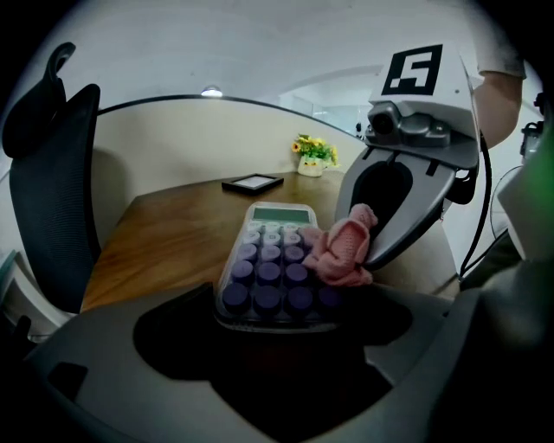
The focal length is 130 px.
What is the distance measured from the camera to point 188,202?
243 millimetres

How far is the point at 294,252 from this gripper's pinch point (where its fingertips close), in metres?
0.03

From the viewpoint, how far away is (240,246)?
4.84 inches

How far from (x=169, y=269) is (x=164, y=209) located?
16.9cm

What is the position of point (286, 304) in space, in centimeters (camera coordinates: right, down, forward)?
(0.5, 6.4, 8.9)

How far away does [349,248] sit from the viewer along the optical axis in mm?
76

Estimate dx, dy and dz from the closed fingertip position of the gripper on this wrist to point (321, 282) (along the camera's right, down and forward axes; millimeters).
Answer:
(25, -2, -11)

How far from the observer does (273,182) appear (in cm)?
35.5

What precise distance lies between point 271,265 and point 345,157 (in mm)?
976

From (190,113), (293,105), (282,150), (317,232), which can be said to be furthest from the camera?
(293,105)

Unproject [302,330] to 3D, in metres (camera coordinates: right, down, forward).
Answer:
(0.016, 0.083, 0.080)

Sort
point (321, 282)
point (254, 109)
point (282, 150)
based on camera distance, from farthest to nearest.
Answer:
point (282, 150), point (254, 109), point (321, 282)

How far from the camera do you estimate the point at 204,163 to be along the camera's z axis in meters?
0.35

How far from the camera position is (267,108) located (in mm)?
384

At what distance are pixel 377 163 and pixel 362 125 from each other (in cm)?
407.6

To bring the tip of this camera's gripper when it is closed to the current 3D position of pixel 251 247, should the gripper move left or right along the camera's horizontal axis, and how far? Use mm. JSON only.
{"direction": "left", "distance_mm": 36}

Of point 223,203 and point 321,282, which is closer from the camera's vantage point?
point 321,282

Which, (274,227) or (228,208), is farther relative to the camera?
(228,208)

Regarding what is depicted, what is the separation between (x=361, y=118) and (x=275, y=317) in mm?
4262

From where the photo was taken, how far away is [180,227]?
168mm

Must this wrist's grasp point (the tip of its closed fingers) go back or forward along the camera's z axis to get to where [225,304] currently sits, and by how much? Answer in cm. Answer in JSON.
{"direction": "back", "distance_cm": 2.7}

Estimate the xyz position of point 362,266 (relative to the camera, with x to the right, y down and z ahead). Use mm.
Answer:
(57, 32, 80)

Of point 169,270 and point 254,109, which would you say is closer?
point 169,270

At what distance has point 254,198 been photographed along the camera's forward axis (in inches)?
11.14

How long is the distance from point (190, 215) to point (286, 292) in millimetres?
200

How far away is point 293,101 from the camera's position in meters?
2.66

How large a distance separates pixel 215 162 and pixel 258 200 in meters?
0.24
